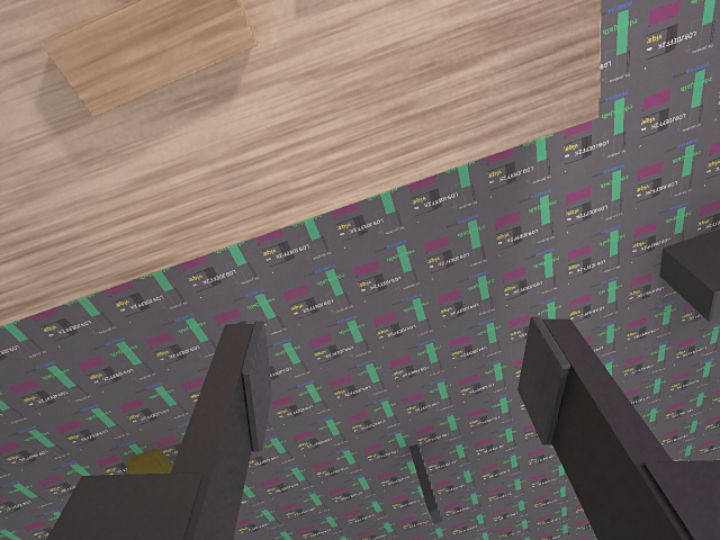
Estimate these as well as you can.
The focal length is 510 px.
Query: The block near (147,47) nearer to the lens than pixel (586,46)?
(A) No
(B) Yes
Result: B
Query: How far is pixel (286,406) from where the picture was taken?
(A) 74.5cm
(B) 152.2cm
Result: B
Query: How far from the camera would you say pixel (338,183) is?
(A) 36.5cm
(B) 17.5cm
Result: A
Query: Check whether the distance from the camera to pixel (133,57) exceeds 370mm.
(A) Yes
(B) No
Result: B
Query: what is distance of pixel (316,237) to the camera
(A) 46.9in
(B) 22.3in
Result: A
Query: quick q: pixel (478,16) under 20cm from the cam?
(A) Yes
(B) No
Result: B
